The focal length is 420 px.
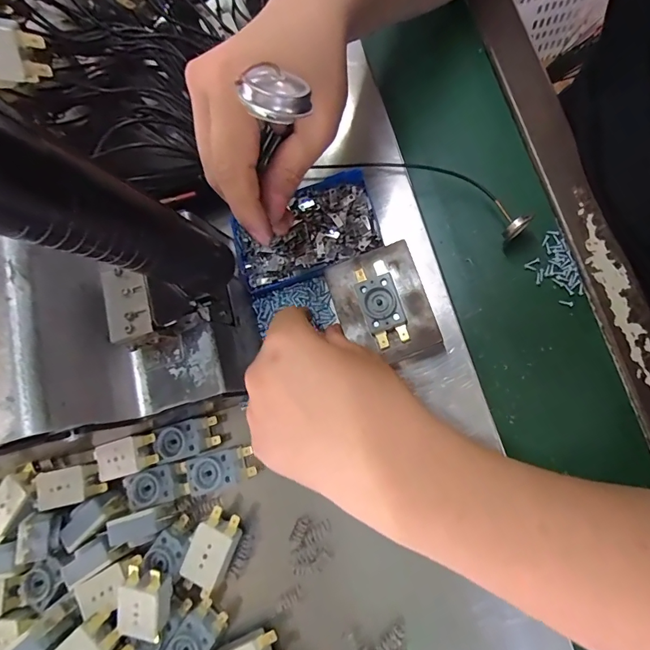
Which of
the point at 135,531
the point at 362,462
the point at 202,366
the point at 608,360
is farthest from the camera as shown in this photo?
the point at 135,531

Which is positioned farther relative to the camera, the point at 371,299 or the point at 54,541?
the point at 54,541

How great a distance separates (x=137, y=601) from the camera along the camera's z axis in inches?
11.74

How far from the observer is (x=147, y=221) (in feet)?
0.599

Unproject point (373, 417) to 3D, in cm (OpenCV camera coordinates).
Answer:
(2.5, 4.4, 20.2)

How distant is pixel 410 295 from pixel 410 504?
0.149 metres

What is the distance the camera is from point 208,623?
31.4 centimetres

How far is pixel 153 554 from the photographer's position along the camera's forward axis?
323 millimetres

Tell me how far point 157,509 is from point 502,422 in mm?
259

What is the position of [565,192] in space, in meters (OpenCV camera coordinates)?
(0.195, -0.108, 0.307)

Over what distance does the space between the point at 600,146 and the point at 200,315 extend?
29.9 centimetres

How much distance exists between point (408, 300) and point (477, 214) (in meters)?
0.108

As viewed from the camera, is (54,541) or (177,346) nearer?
(177,346)

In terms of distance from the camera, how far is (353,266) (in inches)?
11.78

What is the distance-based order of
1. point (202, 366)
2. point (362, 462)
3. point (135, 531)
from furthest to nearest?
point (135, 531) → point (202, 366) → point (362, 462)

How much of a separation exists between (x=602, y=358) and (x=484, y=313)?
0.094 meters

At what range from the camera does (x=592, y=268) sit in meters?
0.293

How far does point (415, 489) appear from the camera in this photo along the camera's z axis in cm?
17.8

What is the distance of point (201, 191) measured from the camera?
1.167 feet

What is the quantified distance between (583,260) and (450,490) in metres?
0.225

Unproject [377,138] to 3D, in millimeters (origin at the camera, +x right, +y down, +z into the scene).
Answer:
(49, -168, 360)

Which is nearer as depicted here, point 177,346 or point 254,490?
point 177,346

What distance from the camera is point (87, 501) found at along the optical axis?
0.339 m
